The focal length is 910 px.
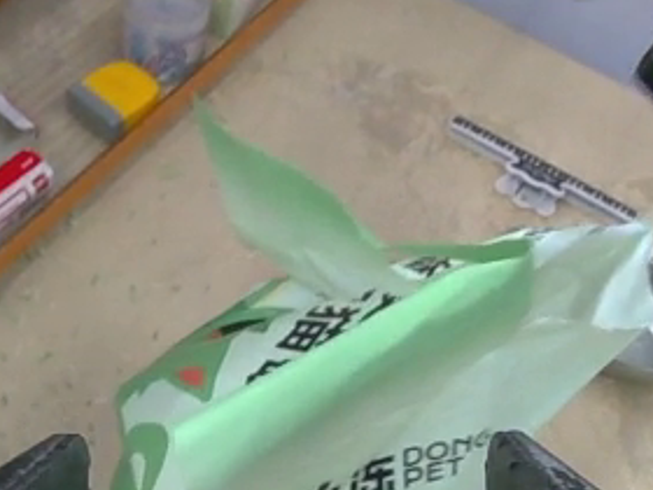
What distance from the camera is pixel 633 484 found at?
0.520 meters

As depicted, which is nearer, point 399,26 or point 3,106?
point 3,106

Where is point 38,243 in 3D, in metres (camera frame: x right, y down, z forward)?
(-0.176, 0.000, 0.556)

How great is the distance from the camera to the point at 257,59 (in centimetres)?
68.2

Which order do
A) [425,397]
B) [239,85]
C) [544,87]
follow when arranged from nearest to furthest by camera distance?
[425,397] → [239,85] → [544,87]

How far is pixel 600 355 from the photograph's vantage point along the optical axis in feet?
1.028

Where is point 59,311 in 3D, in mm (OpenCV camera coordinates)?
(-156, 39, 530)

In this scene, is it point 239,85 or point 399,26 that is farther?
point 399,26

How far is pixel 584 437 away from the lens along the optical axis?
1.750 ft

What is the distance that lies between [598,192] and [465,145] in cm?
10.0

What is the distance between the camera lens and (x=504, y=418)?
29.1 cm

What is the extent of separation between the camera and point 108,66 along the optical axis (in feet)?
2.037

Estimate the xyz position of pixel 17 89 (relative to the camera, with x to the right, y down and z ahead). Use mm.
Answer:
(-210, -105, 626)

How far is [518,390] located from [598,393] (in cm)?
28.6

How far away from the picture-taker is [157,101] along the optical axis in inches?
24.42

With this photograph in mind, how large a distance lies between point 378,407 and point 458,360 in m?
0.028

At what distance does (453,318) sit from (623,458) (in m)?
0.345

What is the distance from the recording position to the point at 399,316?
0.748ft

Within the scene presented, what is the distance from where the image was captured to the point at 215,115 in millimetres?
642

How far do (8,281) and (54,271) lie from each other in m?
0.027

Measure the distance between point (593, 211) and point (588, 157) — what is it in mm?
55

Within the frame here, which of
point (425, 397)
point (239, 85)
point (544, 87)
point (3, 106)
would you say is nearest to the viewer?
point (425, 397)

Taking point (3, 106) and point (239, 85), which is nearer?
point (3, 106)
